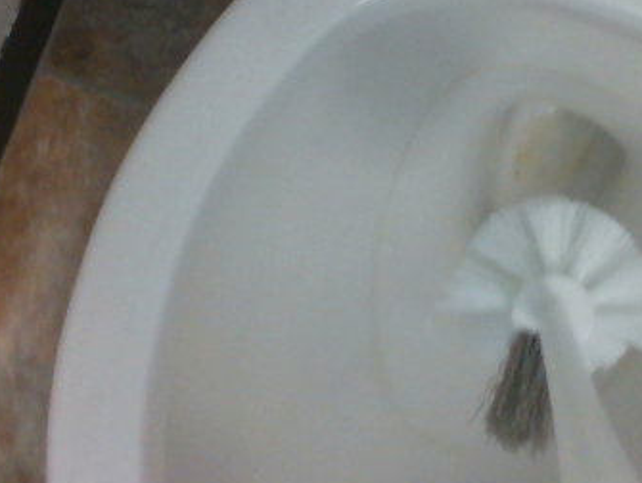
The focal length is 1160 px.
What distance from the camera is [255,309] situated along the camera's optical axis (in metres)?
0.595

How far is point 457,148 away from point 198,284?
0.622ft

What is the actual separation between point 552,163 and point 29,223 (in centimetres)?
39.5

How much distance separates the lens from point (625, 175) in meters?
0.650

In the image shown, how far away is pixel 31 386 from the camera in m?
0.880

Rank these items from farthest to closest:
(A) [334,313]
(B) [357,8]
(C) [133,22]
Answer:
1. (C) [133,22]
2. (A) [334,313]
3. (B) [357,8]

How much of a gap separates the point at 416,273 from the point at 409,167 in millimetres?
60

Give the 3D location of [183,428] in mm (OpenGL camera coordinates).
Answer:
(-62, -84, -544)

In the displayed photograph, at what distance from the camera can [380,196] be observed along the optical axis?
64.3cm

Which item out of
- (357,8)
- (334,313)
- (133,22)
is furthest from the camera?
(133,22)

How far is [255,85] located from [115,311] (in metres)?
0.112

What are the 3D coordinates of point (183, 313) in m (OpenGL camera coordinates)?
(-0.062, -0.032, -0.536)

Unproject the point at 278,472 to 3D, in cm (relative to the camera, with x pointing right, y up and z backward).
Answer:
(-2.0, -11.3, -58.7)

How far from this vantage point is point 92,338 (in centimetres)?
50.5

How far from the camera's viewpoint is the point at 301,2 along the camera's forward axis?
1.620 feet

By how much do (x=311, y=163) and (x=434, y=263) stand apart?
111 mm

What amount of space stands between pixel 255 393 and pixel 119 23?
362mm

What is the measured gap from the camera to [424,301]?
658 mm

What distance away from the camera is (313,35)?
496mm

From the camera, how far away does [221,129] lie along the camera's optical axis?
505 millimetres

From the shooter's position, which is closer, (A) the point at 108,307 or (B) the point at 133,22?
(A) the point at 108,307
